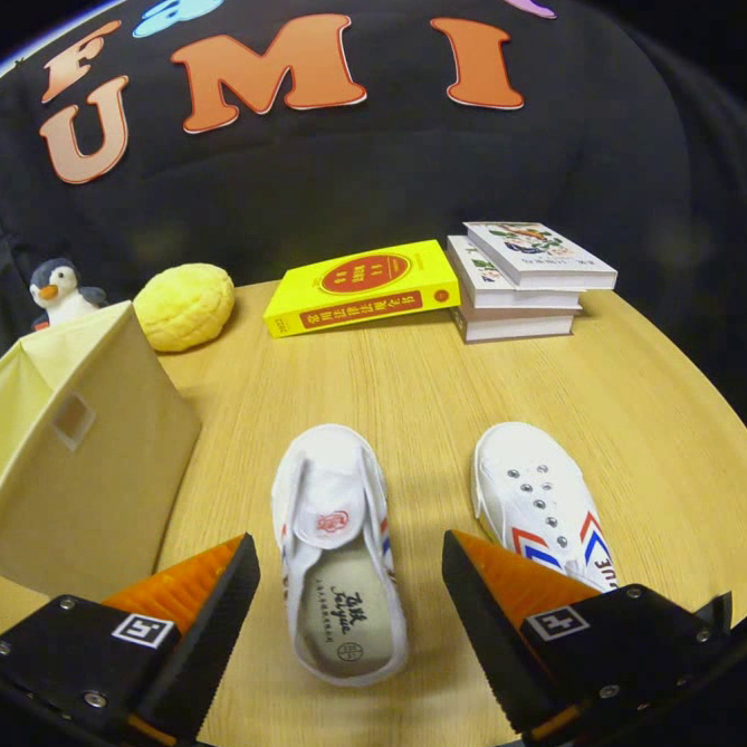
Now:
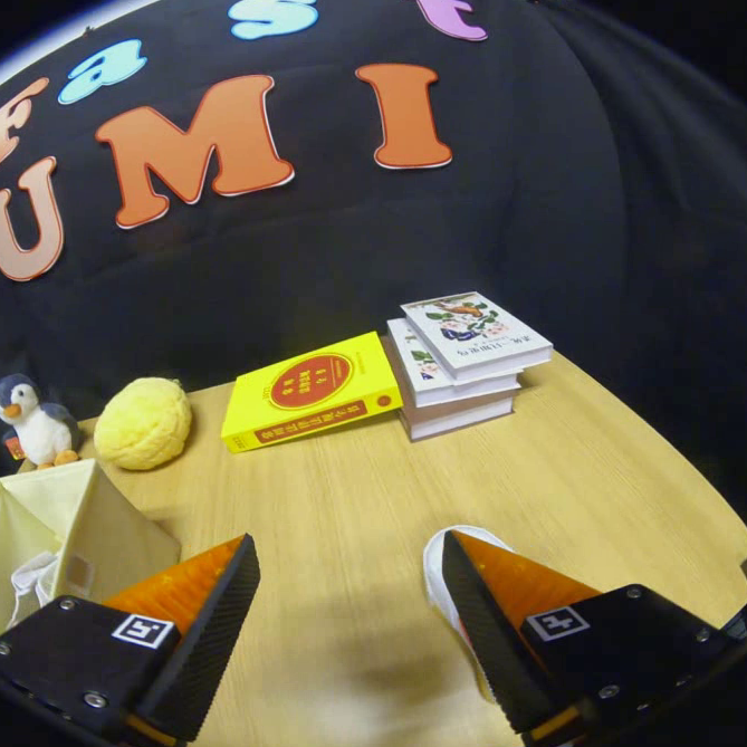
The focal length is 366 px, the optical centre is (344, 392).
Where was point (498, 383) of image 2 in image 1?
[560, 299]
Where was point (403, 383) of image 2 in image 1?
[463, 284]
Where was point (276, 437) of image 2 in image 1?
[322, 322]
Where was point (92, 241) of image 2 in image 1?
[155, 145]
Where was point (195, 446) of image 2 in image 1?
[234, 331]
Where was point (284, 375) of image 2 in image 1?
[337, 268]
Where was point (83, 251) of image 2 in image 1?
[145, 154]
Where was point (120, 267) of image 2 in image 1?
[181, 167]
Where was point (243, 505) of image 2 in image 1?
[277, 388]
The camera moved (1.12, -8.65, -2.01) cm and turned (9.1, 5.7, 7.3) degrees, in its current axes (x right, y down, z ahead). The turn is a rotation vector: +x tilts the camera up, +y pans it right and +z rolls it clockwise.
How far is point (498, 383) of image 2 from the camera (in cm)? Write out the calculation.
Match in image 1: (560, 299)
Lens distortion: too large to triangulate
Depth by eye ≈ 45.2 cm
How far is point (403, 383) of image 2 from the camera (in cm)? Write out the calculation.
Match in image 1: (463, 284)
Lens distortion: too large to triangulate
Depth by eye ≈ 51.4 cm
